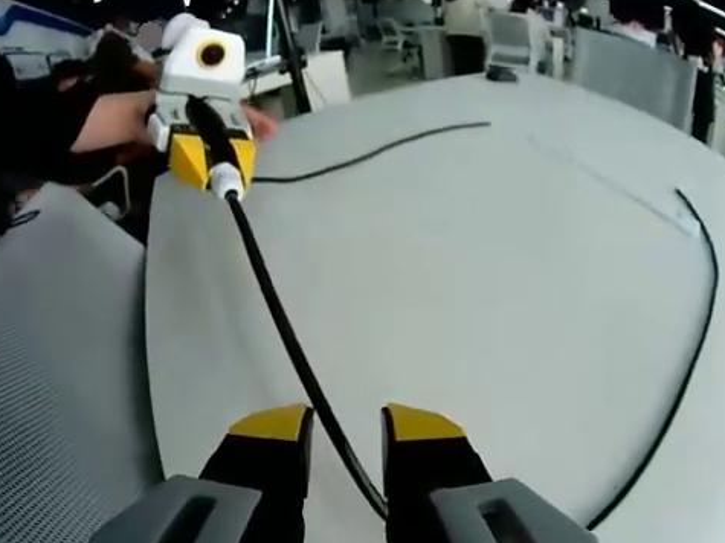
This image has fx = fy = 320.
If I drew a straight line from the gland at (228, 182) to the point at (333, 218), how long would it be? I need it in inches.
7.0 inches

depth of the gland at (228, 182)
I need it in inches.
7.3 inches

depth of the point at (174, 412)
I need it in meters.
0.203 meters

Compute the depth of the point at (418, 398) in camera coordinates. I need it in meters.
0.199 meters

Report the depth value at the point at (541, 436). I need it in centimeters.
16.3 centimeters

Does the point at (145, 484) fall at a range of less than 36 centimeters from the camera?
yes

